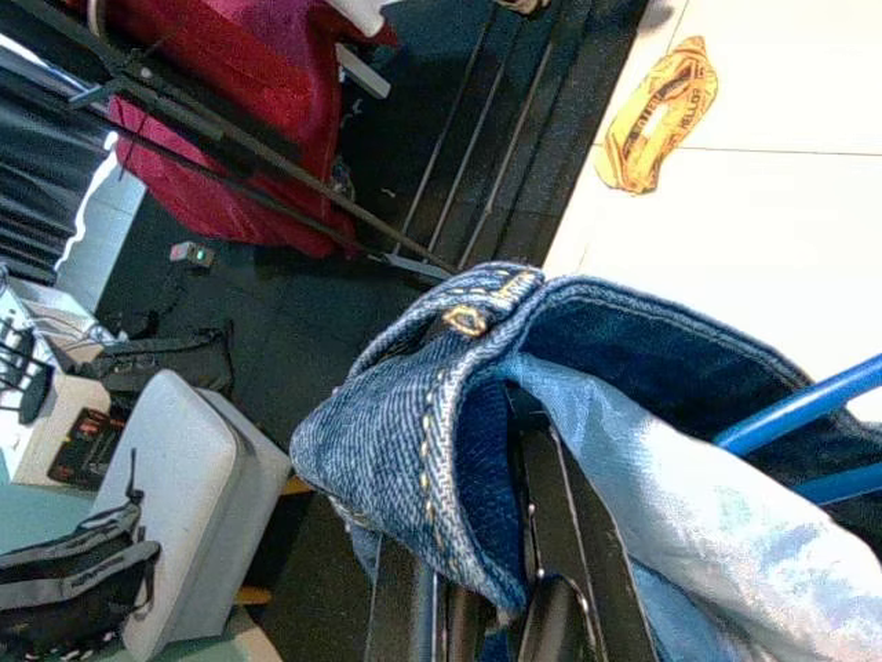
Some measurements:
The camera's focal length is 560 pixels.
Would a gripper nudging the tan cloth seen at 678,90 straight to the image's closest side edge push it right or left?
Right.

Is the tan cloth seen at 678,90 neither right of the centre nor in the exact middle of the photo?
No.

